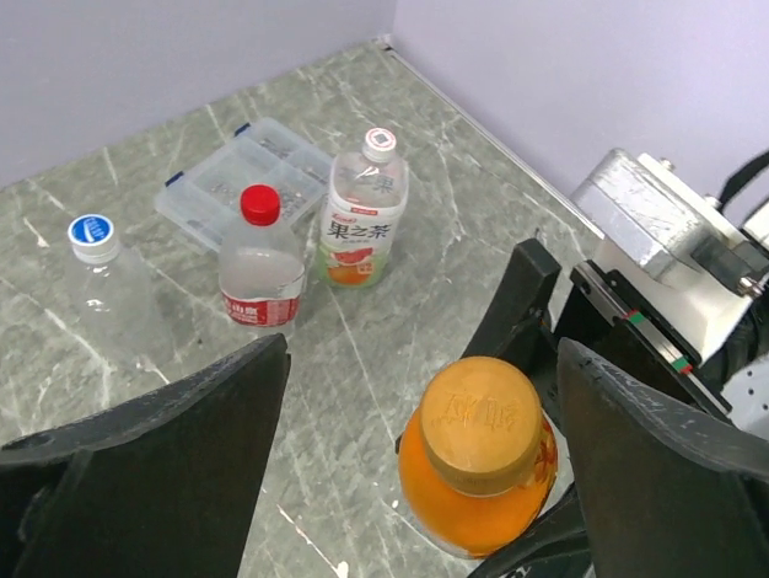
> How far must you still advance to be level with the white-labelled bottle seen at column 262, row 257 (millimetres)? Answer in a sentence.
The approach depth from the fingertips to the white-labelled bottle seen at column 262, row 257 is about 238 millimetres.
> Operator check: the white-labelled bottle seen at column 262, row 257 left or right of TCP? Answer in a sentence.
The white-labelled bottle seen at column 262, row 257 lies to the gripper's left.
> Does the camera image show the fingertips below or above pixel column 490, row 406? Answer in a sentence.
In the camera image, the fingertips are above pixel column 490, row 406.
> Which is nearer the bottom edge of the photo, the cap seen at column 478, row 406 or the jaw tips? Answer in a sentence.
The cap seen at column 478, row 406 is nearer the bottom of the photo than the jaw tips.
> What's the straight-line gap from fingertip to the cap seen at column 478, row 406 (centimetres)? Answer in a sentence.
The distance from the fingertips to the cap seen at column 478, row 406 is 3.3 centimetres.
